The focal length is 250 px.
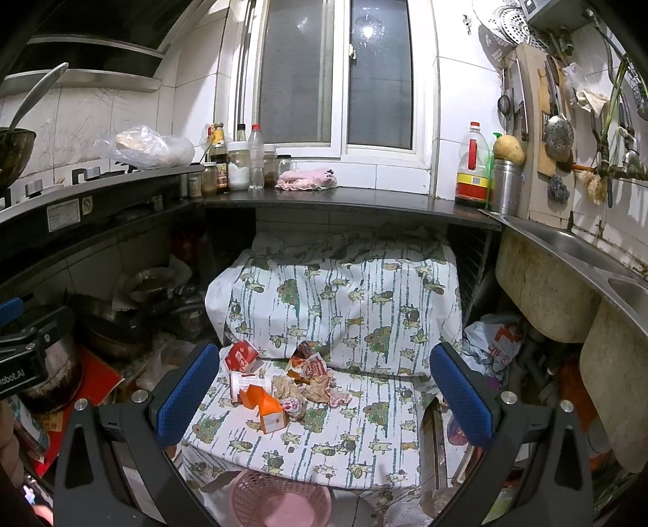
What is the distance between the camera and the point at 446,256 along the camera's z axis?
55.6cm

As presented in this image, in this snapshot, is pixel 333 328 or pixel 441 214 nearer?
pixel 441 214

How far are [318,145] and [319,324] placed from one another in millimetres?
680

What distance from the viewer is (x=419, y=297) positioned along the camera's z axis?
1.776 feet

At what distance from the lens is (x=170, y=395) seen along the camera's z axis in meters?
0.07

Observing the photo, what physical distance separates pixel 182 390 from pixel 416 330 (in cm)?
56.0

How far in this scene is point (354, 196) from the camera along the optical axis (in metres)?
0.61

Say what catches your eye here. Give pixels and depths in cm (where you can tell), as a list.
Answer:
- pink mesh basket [280, 501]
- orange carton [265, 407]: 45.6 cm
- patterned cloth [356, 429]: 49.2 cm
- white carton [246, 383]: 52.8 cm
- sink [567, 251]
- red-and-white cup [240, 357]: 62.5 cm

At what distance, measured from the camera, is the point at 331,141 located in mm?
862

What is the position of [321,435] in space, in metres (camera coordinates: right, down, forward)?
(-0.004, 0.374, 0.477)

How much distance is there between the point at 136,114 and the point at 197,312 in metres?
0.84

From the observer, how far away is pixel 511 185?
0.54 m

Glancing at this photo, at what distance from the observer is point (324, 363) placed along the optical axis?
0.59 meters

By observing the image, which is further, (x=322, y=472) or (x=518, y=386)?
(x=518, y=386)

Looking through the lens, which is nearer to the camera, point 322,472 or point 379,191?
point 322,472

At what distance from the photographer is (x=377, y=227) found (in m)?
0.85

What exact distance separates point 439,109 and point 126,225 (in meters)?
0.96

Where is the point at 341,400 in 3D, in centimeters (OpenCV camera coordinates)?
(4.8, 33.4, 57.7)
